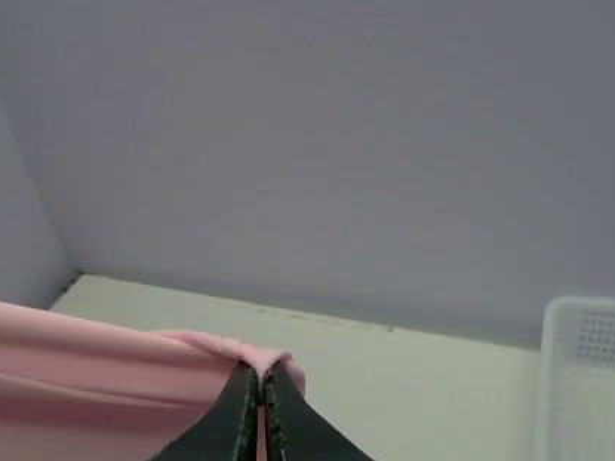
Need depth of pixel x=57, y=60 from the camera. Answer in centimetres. 91.8 centimetres.
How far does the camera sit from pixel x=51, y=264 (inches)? 46.6 inches.
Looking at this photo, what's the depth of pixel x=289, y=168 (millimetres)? 881 millimetres.
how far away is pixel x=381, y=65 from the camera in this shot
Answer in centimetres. 75.0 centimetres.
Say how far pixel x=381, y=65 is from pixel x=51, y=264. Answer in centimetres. 81.0 centimetres.
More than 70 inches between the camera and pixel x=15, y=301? No.
